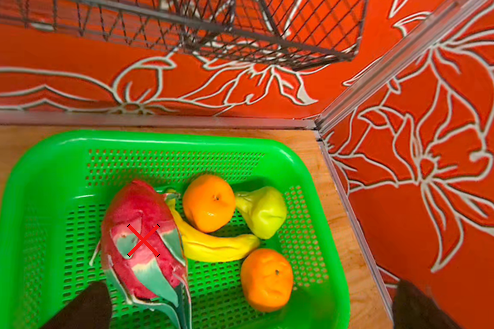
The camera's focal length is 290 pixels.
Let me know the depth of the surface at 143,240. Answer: 30.0 centimeters
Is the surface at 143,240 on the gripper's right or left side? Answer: Left
